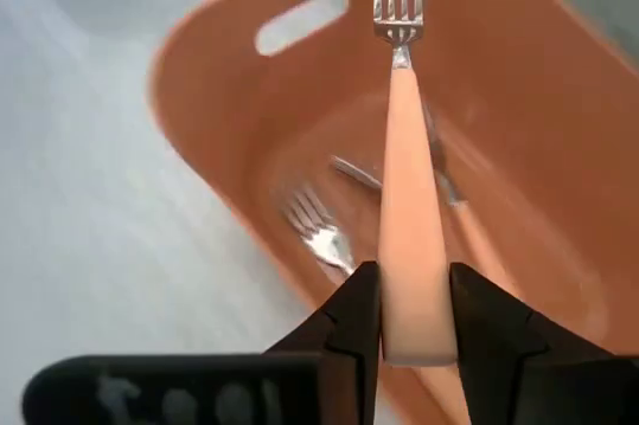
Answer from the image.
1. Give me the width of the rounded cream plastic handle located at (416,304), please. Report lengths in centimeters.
approx. 1.7 cm
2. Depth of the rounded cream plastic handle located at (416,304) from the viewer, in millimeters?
approx. 94 mm
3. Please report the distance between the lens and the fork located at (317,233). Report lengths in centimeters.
approx. 23.9 cm
